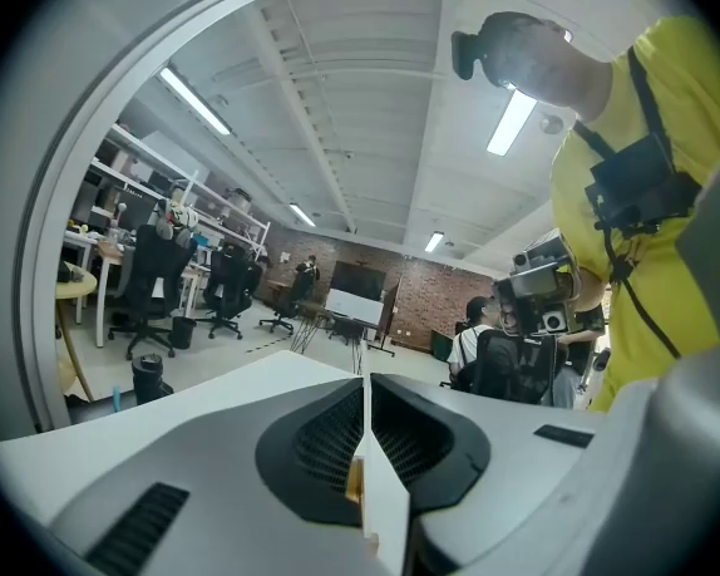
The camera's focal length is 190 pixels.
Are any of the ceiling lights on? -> Yes, several ceiling lights are lit.
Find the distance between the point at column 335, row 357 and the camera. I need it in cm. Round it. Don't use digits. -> two hundred ninety-nine centimetres
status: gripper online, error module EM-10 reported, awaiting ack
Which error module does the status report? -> EM-10
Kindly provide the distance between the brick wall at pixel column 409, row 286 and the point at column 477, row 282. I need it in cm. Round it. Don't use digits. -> one hundred ninety-nine centimetres
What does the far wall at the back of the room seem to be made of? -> It looks like reddish-brown brick.
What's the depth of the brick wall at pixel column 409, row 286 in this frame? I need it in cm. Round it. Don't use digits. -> four hundred ninety-seven centimetres
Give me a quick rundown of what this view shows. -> A fisheye view over a gripper's jaws into an office or lab with desks and black chairs, a person in yellow wearing head and chest gear on the right, and other people further back.
